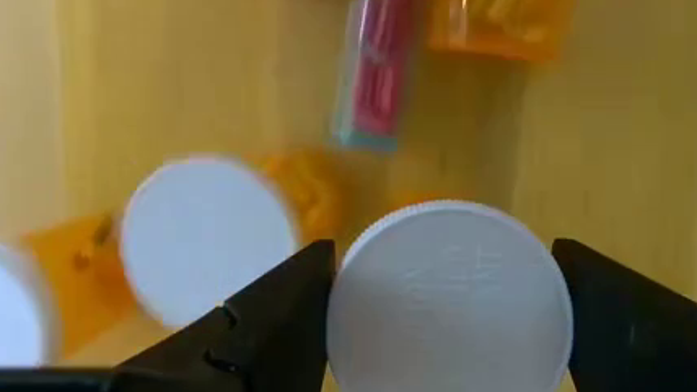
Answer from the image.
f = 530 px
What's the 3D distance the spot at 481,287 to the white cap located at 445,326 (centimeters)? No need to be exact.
1
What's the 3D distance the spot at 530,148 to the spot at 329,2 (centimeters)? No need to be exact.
9
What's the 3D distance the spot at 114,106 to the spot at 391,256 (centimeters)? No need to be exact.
16
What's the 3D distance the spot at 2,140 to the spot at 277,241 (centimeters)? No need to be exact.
16
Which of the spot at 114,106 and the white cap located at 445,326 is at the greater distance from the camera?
spot at 114,106
